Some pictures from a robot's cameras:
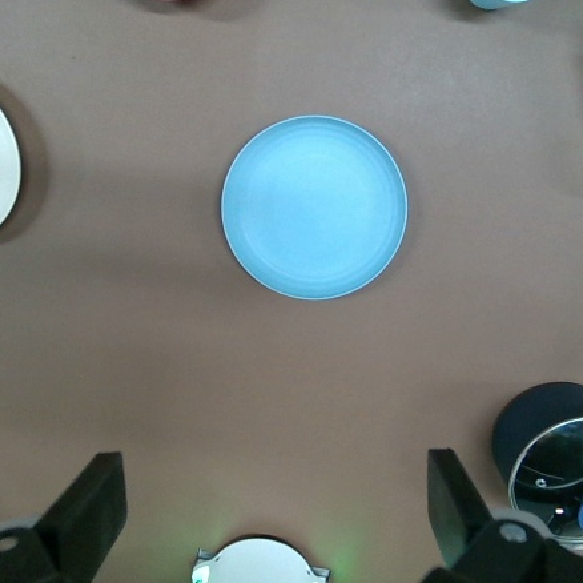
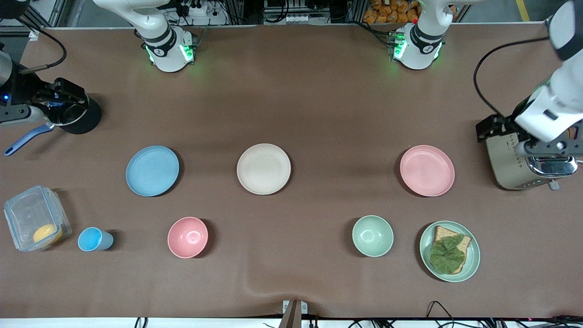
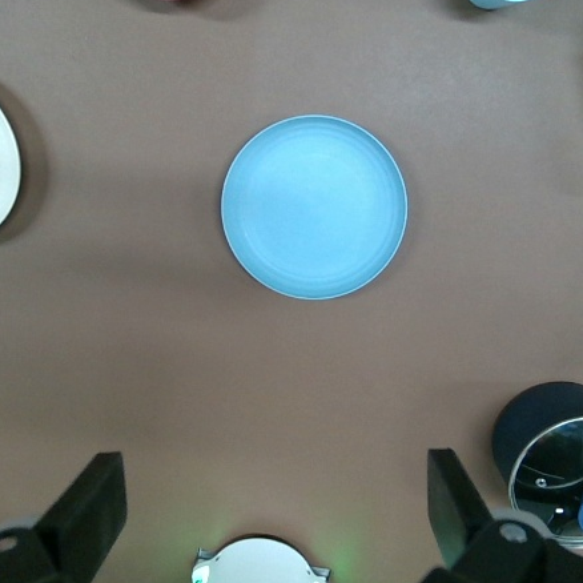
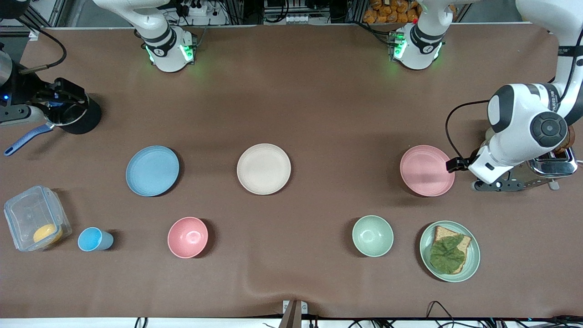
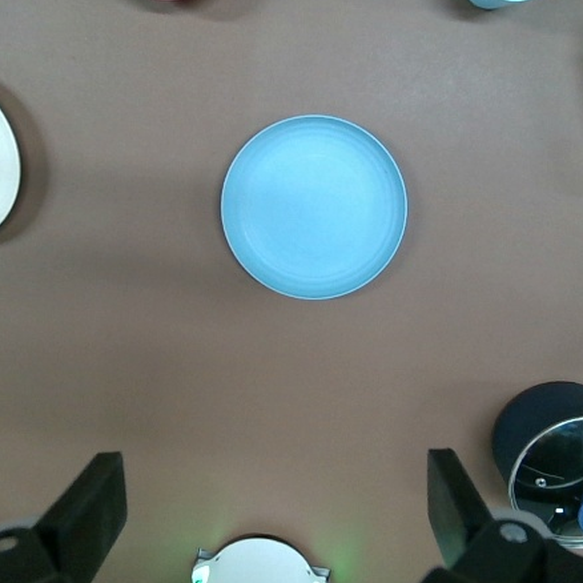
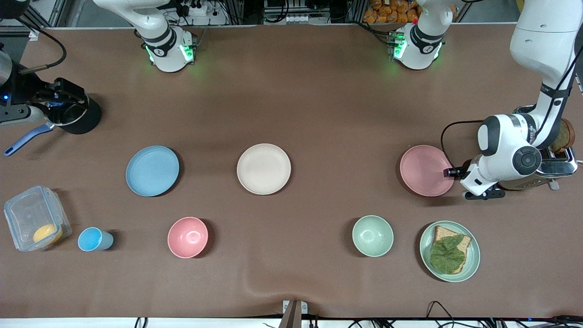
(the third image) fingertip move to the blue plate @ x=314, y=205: right by 1 inch, up by 3 inches, forward by 17 inches
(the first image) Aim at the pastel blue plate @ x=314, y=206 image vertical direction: up
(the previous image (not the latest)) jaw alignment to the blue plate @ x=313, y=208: right by 1 inch, up by 3 inches
